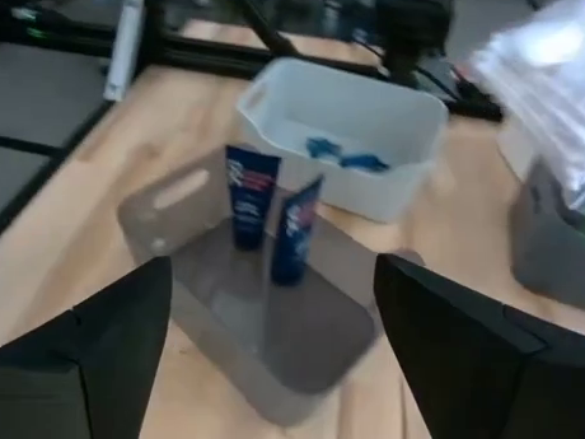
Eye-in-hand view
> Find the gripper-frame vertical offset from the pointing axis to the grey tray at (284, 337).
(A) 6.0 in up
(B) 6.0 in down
B
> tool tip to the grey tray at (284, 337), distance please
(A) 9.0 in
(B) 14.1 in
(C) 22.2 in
A
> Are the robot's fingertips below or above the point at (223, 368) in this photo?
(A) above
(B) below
A
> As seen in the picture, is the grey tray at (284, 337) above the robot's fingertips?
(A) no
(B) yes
A
